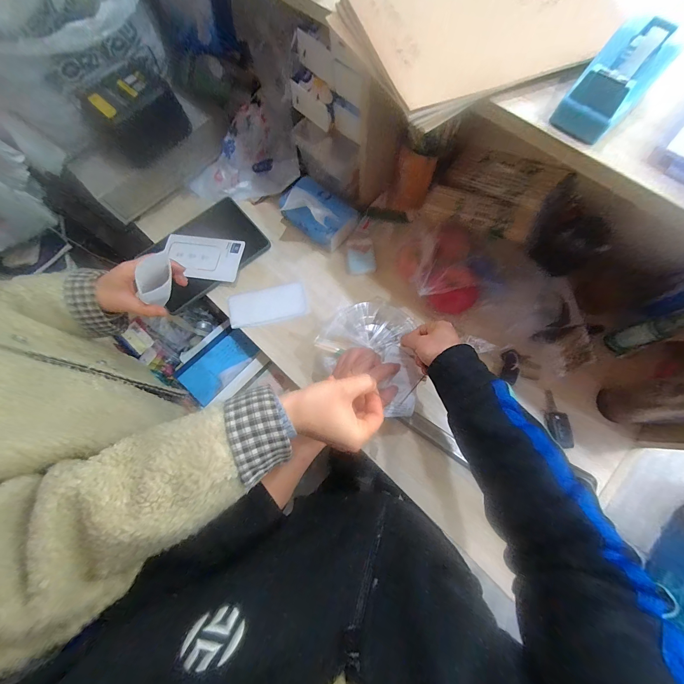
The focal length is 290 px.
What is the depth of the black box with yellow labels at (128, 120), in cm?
58.5
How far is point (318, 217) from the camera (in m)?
0.584
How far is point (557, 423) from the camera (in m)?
0.497
